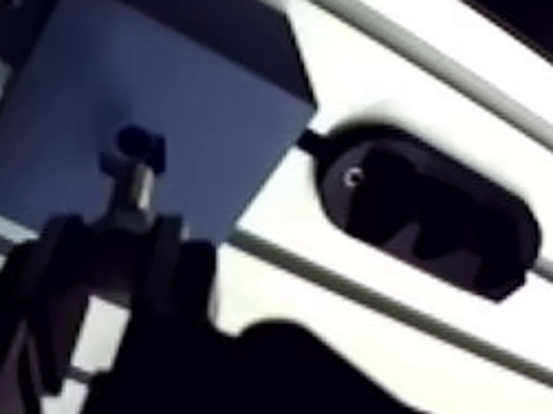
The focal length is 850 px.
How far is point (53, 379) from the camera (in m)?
0.146
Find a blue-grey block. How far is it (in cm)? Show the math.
Position in the image: (166, 58)
Edge pixels: (29, 54), (265, 178)
Span in pixels = √((265 - 29)² + (178 - 54)²) = 267 px
Physical span ≈ 7.3 cm
Depth = focal length · physical span / span in pixels = 850 · 7.3 / 267 = 23.2 cm
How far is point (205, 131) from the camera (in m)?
0.228
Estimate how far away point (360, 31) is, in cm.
29.3
